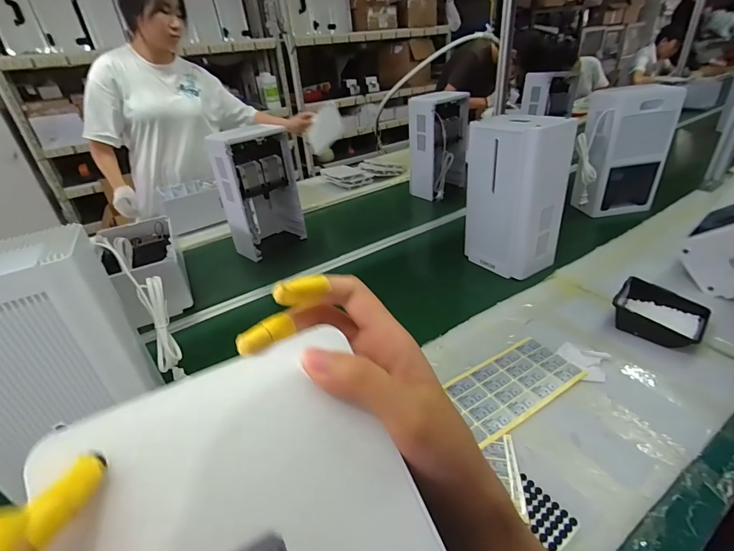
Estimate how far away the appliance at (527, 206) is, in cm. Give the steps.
Opposite edges: (524, 114), (506, 278)
Actual size ≈ 40.3 cm
Size in the image = √((524 − 506)² + (278 − 114)²) = 165 px
Focal length ≈ 370 px
Distance from the camera = focal length × actual size / size in the image = 370 × 40.3 / 165 = 90.4 cm
